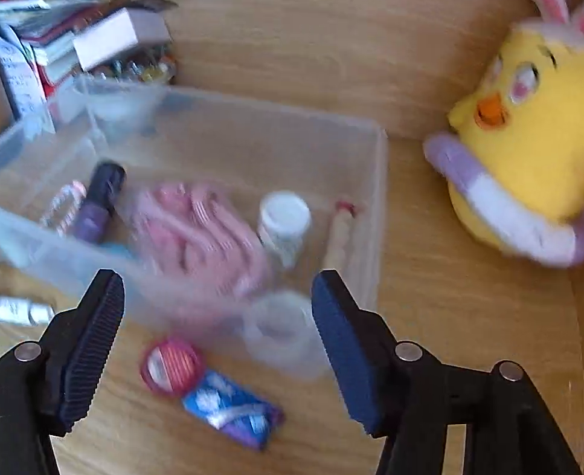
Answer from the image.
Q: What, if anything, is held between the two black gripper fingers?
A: Nothing; the gripper is open
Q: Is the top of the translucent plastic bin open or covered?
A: Open
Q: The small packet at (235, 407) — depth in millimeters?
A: 184 millimeters
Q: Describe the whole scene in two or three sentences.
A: A translucent plastic bin holding several small items, including a bunched pink object, stands on a wooden surface. In front of it, a round pinkish-red item and a small blue item lie near two black gripper fingers. A yellow plush-like figure is at the right, and a stack of things is at the upper left.
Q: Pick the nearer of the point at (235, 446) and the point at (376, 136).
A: the point at (235, 446)
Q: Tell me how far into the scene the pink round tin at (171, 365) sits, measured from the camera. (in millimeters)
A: 190 millimeters
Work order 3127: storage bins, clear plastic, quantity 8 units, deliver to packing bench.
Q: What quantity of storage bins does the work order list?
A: 8 units
